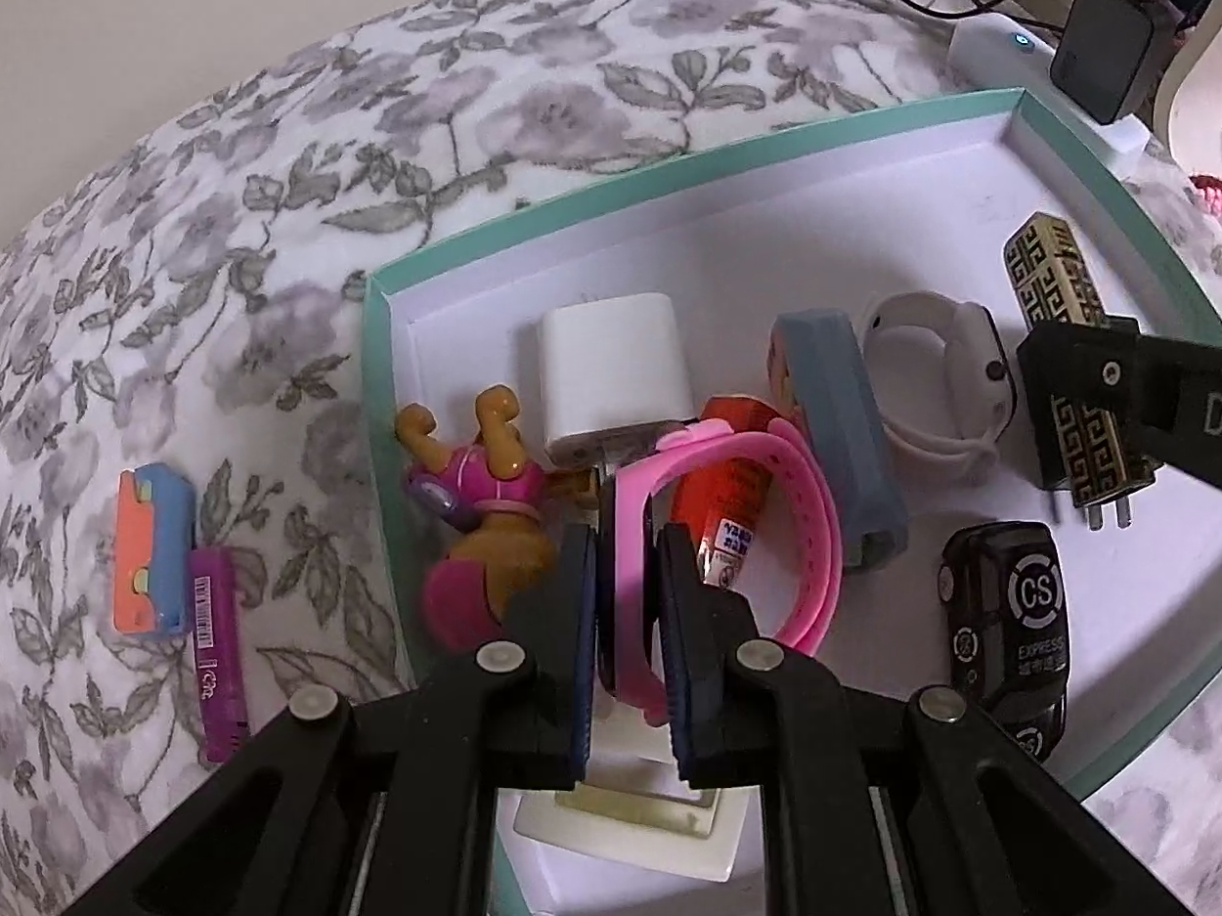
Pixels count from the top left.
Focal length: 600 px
Measured from the camera, the purple stick is sixteen centimetres away.
The white charger cube sits seventeen centimetres from the camera.
From the viewpoint of this photo, the orange-and-blue eraser is seventeen centimetres away.
The Euclidean distance from the blue-grey block at pixel column 837, row 421 to the orange tube at pixel column 724, row 490 measures three centimetres.
The lighter and the floral bedcover differ in depth, and the closer of them is the lighter.
